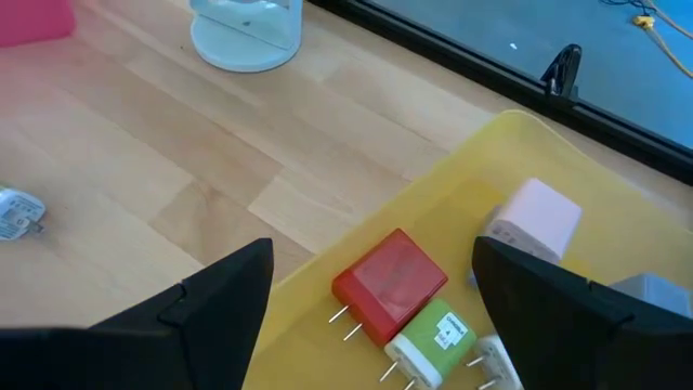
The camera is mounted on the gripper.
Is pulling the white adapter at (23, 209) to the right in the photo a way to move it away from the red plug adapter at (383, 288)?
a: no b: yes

a

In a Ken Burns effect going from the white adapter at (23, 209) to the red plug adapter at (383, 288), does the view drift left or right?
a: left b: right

b

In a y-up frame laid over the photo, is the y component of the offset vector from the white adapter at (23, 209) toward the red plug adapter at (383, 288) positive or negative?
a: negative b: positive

a

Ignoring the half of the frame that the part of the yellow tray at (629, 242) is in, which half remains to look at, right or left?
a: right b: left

b

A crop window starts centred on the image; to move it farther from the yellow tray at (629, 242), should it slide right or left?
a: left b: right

a

